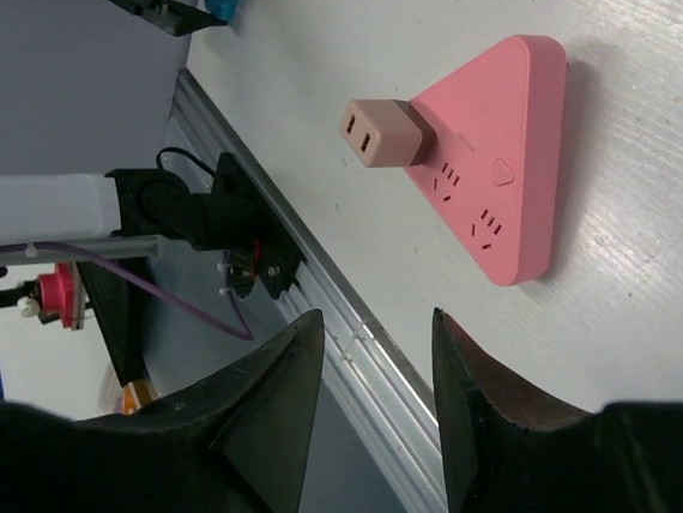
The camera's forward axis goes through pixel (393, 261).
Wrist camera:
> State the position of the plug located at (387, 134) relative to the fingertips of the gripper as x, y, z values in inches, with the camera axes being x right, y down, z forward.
(0.1, -3.6, 4.8)
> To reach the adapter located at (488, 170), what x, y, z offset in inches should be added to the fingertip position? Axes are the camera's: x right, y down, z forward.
(2.3, -2.7, 4.6)
